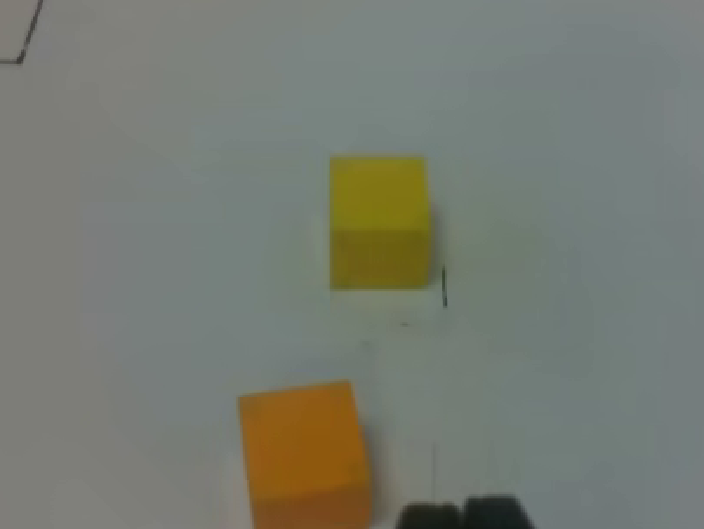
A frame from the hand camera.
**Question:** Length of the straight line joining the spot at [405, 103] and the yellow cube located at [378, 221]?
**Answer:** 0.119 metres

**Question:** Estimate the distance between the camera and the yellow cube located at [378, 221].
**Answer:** 0.423 metres

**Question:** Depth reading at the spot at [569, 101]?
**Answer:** 0.529 metres

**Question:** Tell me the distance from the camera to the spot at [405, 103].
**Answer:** 0.523 metres

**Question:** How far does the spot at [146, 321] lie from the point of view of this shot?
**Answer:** 0.434 metres

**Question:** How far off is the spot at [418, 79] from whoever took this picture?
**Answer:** 0.535 metres

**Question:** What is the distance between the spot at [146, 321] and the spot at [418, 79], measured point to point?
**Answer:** 0.193 metres

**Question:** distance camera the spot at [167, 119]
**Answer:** 0.508 metres

